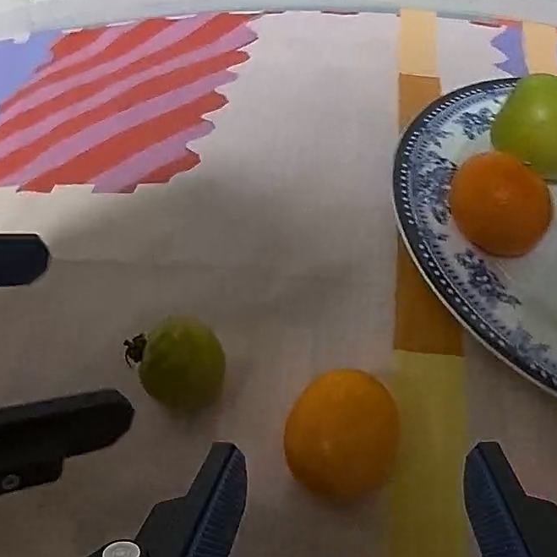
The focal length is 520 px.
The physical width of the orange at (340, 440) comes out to 3.1 cm.
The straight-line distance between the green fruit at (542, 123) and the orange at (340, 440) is 16.1 cm.
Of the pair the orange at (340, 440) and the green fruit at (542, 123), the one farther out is the green fruit.
